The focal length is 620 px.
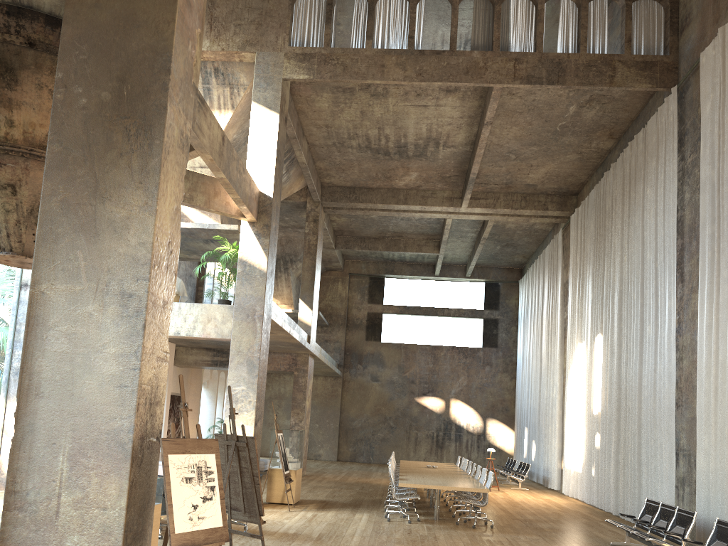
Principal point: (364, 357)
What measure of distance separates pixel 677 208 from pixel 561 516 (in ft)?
22.6

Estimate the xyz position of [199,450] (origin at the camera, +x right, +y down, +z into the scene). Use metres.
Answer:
(-1.50, 0.84, 5.68)

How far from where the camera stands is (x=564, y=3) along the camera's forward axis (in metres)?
13.1

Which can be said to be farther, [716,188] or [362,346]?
[362,346]

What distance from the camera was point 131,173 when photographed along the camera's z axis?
5634mm

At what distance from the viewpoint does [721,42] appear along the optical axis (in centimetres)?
1028

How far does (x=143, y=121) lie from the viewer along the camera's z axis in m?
5.68

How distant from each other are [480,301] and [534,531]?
154ft

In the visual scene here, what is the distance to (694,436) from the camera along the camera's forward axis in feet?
35.7

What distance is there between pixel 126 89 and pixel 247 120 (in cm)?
949

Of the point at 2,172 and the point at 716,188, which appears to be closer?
the point at 2,172

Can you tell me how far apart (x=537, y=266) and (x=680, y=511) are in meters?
16.5

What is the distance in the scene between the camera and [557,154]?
1696cm

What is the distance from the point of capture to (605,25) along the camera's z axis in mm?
13037

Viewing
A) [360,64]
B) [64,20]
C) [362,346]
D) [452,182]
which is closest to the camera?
[64,20]

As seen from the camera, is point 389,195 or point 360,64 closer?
point 360,64

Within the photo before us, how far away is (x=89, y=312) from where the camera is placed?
5516mm

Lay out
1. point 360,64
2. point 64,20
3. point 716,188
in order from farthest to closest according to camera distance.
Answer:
point 360,64 → point 716,188 → point 64,20

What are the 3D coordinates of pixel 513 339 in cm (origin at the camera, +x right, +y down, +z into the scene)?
(690, -83, 2881)

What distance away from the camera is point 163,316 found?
19.3 ft

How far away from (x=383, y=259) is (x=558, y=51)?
16137mm

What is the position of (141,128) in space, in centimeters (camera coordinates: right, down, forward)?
(-202, -208, 568)

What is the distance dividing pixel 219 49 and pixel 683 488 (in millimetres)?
12593
